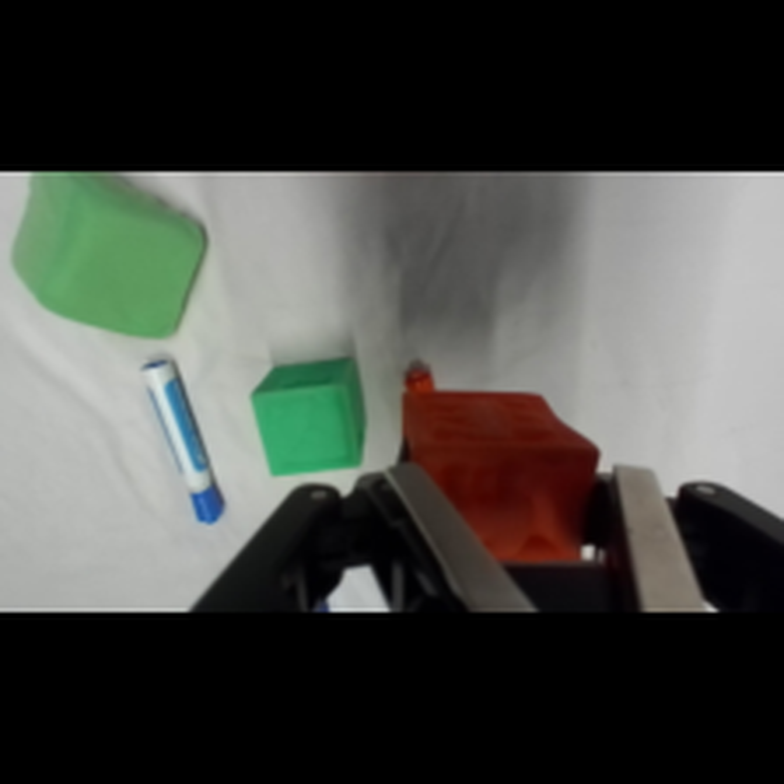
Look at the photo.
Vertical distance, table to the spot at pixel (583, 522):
16.9 centimetres
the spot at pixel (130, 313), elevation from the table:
2.4 centimetres
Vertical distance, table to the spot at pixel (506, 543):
17.0 centimetres
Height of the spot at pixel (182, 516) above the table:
0.0 centimetres
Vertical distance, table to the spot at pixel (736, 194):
0.0 centimetres
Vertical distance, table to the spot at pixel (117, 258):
3.6 centimetres
